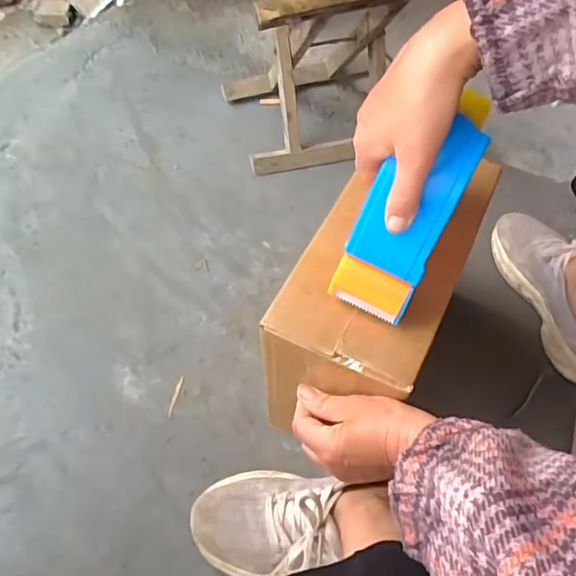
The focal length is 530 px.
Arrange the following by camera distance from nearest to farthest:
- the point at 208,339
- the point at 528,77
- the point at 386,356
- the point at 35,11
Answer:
1. the point at 528,77
2. the point at 386,356
3. the point at 208,339
4. the point at 35,11

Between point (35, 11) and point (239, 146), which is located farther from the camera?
point (35, 11)

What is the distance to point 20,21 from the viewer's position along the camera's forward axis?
101.9 centimetres

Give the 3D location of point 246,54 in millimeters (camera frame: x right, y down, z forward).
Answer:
(-72, -408, 919)

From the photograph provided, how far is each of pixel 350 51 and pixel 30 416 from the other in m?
0.657

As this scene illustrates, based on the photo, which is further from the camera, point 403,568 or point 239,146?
point 239,146

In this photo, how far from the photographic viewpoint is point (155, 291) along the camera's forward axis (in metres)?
0.699

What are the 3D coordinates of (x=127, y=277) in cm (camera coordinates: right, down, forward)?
(-21.0, -1.4, 71.1)

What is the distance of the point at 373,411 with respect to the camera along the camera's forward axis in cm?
40.2

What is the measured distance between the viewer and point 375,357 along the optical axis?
40.5 centimetres

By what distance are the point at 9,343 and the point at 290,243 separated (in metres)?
0.371

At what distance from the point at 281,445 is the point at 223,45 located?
2.289 feet

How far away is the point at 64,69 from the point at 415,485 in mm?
873

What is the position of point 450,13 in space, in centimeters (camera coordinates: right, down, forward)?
(9.7, -16.3, 30.5)

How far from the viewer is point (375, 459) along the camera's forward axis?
15.35 inches

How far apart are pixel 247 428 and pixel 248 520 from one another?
0.118 metres

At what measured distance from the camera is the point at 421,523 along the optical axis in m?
0.324

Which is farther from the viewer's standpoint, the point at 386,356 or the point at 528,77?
the point at 386,356

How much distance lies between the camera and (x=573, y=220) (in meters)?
0.775

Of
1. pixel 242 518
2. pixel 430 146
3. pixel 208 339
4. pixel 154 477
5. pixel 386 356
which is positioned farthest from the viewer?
pixel 208 339

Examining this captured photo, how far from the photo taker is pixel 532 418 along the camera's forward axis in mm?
644

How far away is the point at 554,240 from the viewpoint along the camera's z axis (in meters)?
0.672
